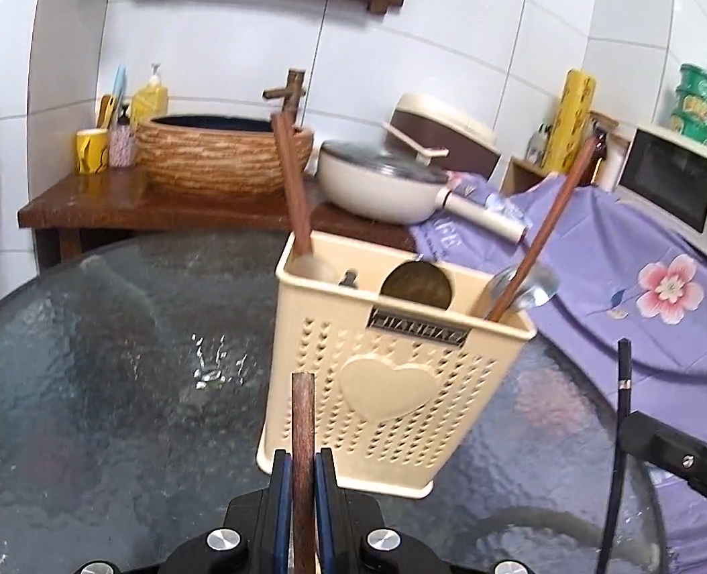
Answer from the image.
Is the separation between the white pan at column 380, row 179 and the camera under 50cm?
No.

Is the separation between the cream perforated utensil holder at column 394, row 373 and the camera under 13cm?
No.

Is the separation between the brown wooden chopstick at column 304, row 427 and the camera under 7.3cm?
No.

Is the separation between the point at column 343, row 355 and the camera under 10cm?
No.

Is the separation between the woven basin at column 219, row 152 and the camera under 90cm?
Yes.

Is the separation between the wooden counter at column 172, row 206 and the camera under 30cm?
No.

